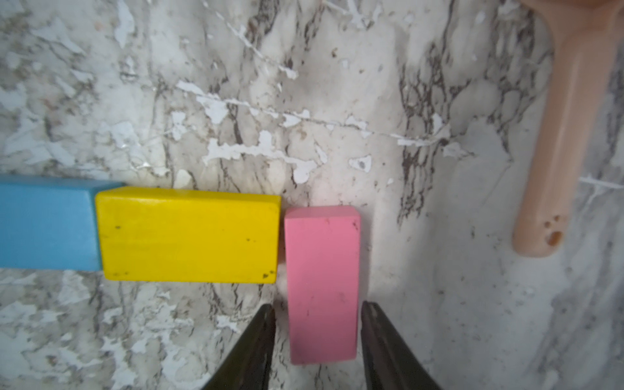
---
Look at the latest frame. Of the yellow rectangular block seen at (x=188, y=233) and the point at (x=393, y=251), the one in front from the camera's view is the yellow rectangular block seen at (x=188, y=233).
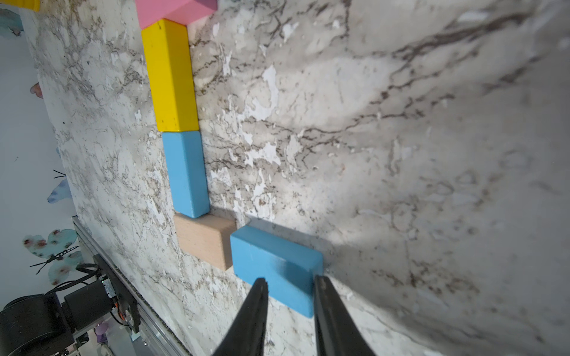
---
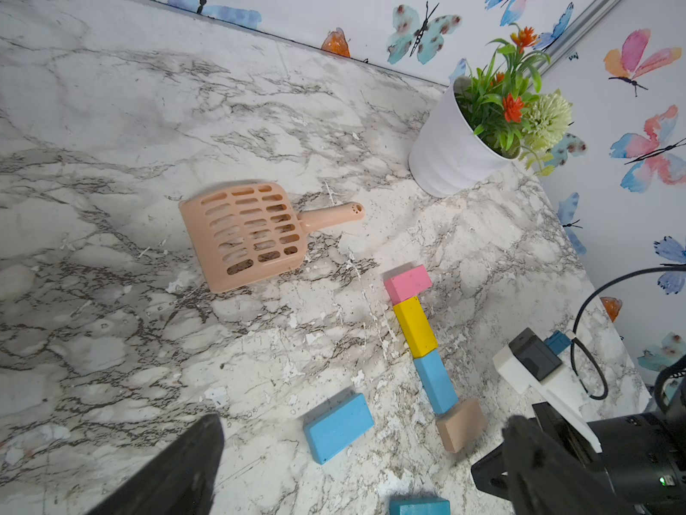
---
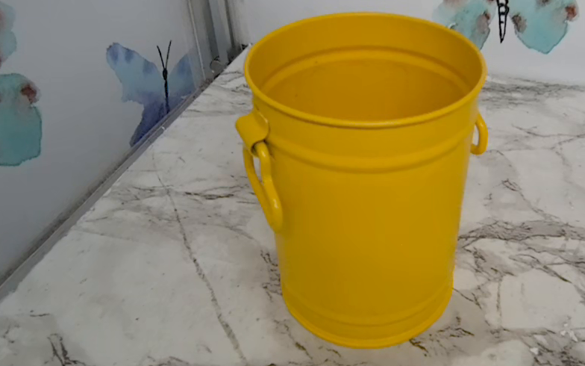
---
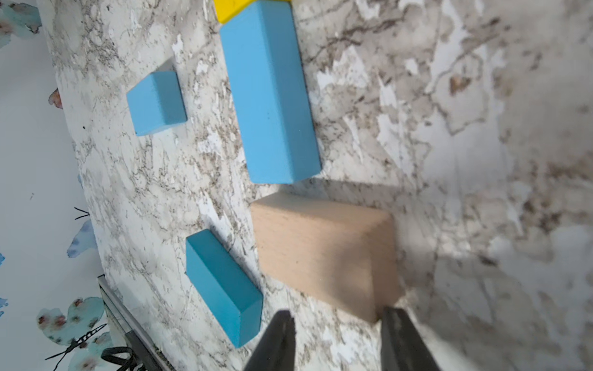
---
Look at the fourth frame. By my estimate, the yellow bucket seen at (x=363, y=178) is 18.0 cm from the camera.
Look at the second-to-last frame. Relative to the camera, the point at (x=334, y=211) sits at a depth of 18.9 cm.
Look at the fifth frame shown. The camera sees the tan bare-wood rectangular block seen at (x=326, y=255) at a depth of 10.5 cm.
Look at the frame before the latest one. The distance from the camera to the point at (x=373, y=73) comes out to 24.9 cm.
